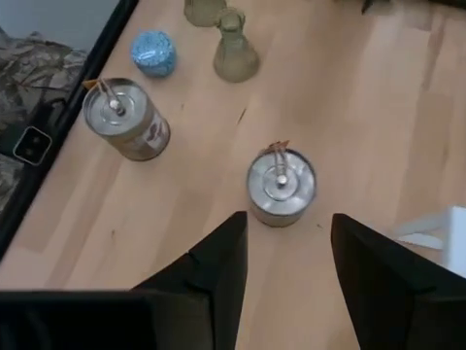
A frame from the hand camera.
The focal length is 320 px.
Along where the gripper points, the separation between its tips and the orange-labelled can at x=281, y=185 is 209 millimetres.
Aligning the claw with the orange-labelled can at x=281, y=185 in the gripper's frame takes 8 millimetres to the right and 71 millimetres down.
